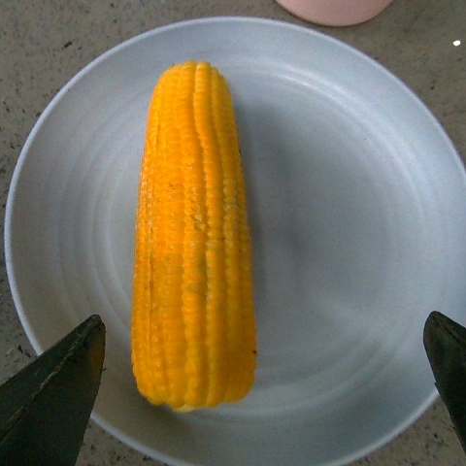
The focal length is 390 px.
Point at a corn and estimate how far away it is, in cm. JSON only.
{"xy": [193, 317], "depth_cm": 14.2}
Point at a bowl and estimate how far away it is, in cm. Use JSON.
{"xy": [365, 223], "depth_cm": 21.0}
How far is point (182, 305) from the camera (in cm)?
14.3
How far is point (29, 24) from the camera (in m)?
0.227
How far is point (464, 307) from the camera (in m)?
0.180
